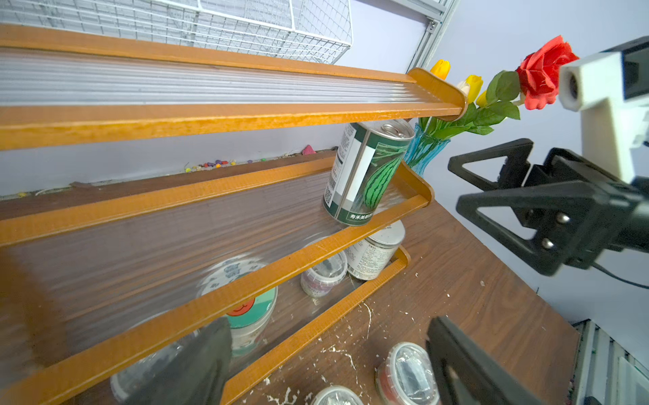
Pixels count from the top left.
### So how far away from us is the green-striped tin at pixel (375, 142) in this picture (meters)? Return JSON.
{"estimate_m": 0.224}

### How far must the end effector travel sideways and vertically to aim directly at the green-striped tin at pixel (375, 142) (meters)? Return JSON. Use signs: + is right and down.
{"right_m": 0.047, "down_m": -0.034}

